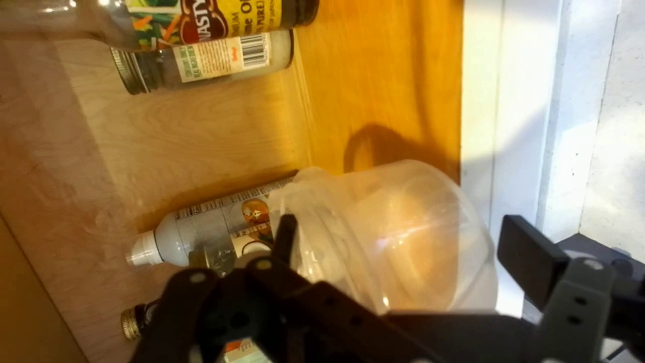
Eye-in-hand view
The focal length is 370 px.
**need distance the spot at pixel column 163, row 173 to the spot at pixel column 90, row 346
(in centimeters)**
22.1 centimeters

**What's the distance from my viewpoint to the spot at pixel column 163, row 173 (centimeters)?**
38.5 centimeters

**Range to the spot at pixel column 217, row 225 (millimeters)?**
360 millimeters

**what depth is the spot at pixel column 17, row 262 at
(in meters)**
0.345 meters

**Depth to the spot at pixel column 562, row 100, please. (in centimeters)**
60.3 centimeters

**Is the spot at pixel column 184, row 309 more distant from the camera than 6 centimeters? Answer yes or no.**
Yes

